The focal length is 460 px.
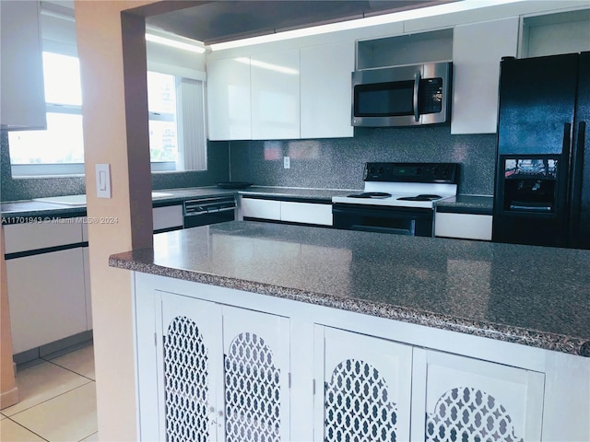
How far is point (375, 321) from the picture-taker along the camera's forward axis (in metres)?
1.11

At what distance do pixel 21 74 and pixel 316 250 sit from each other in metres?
1.90

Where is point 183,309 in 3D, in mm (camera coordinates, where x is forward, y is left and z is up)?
(1457, 348, -279)

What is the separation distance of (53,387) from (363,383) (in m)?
2.18

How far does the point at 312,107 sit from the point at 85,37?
7.68 ft

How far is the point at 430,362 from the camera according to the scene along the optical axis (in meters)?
1.04

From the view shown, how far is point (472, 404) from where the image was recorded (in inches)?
42.0

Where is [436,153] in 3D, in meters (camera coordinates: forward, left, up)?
(3.65, -1.11, 0.53)

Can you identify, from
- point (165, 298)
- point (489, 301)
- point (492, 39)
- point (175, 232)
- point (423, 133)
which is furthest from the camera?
point (423, 133)

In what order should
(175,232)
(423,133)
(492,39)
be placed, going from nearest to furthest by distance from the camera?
(175,232) < (492,39) < (423,133)

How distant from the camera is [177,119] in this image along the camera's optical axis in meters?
4.30

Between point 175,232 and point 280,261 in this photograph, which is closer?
point 280,261

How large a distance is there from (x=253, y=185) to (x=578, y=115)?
9.59ft

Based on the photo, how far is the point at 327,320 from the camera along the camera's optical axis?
1.18 m

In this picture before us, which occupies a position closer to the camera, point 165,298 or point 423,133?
point 165,298

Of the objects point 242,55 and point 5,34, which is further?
point 242,55

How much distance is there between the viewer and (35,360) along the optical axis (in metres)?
2.93

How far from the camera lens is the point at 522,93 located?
2670mm

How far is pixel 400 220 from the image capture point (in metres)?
3.15

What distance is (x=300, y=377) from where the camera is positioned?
1.23m

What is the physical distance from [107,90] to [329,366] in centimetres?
122

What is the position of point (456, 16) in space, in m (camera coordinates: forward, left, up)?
(3.14, -1.09, 1.39)

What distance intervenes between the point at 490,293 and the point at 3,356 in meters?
2.43
